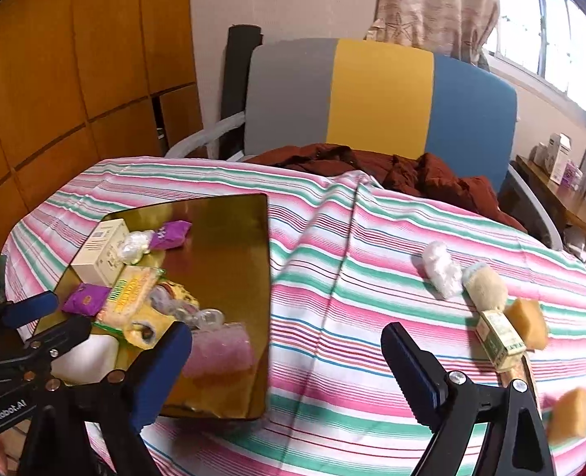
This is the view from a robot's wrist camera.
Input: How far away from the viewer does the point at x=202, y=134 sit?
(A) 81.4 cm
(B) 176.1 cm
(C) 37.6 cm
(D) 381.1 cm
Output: (A) 81.4 cm
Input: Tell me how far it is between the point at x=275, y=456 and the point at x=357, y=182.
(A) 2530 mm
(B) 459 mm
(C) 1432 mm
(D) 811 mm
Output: (B) 459 mm
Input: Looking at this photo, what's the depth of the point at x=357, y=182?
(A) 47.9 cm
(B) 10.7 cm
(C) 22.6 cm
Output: (A) 47.9 cm
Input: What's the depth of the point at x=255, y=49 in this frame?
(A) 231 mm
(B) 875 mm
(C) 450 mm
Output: (B) 875 mm
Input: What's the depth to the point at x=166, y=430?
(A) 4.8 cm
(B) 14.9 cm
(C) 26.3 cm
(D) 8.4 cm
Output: (B) 14.9 cm
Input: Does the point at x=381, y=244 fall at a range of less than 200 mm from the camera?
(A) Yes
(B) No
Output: (B) No
